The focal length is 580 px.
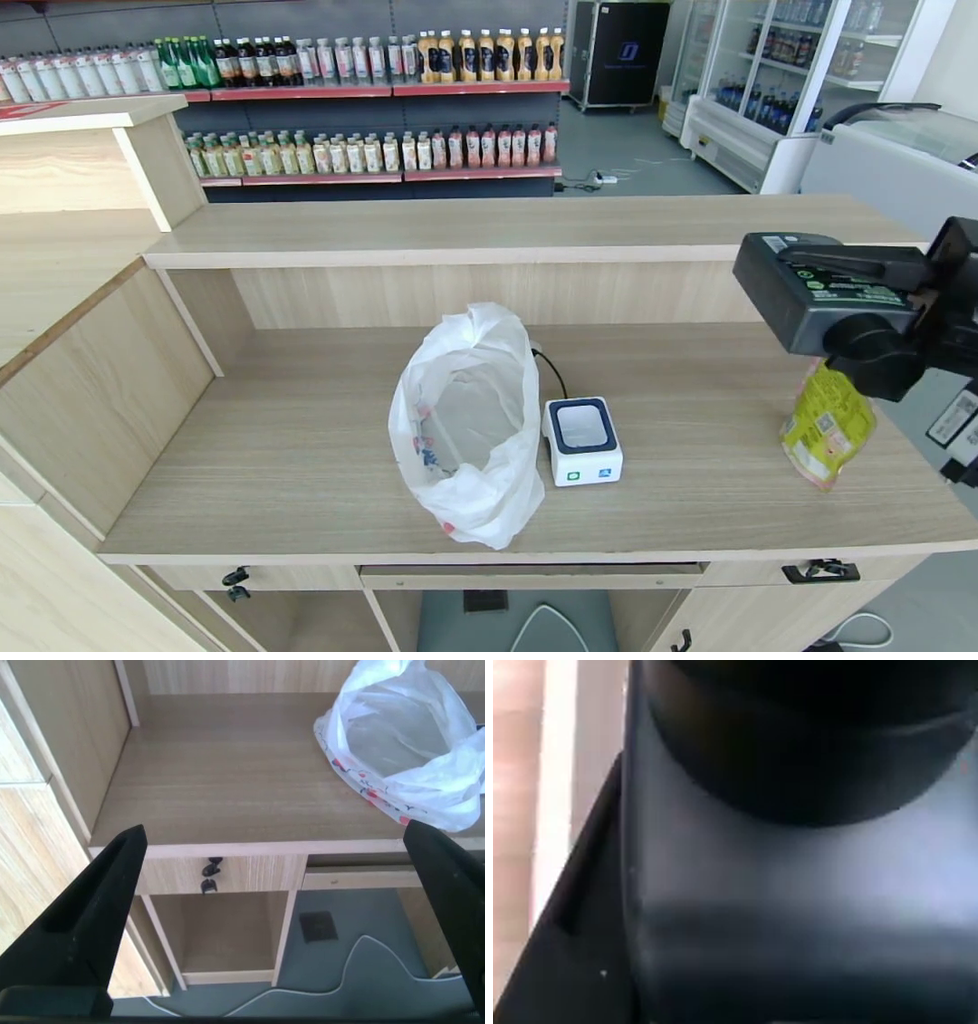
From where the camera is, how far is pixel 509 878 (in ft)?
1.861

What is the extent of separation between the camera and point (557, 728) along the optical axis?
0.448 metres

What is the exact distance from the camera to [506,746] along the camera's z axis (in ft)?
1.957

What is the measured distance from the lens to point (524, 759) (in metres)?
0.596
